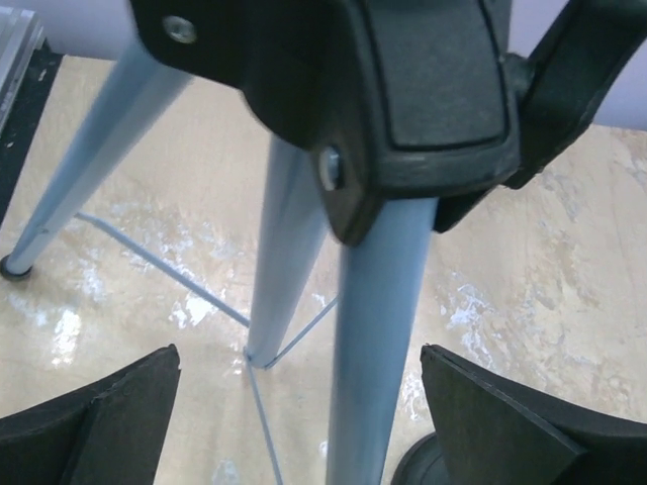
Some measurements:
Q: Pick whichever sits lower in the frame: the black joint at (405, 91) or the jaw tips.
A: the jaw tips
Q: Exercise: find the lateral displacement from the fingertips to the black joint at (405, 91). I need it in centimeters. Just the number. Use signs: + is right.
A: 1.2
